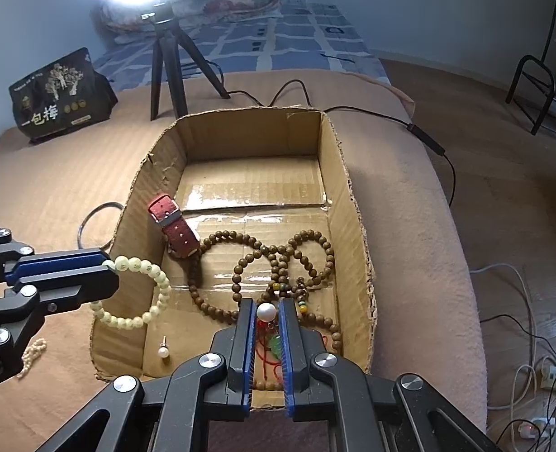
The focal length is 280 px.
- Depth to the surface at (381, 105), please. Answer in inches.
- 15.8 inches.
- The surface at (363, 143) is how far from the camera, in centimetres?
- 34.0 centimetres.
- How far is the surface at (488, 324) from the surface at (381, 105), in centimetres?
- 53.7 centimetres.
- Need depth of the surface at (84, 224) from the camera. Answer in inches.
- 10.9 inches.
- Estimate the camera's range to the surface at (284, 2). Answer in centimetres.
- 109.7 centimetres.
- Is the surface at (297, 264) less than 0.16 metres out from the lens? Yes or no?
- No.
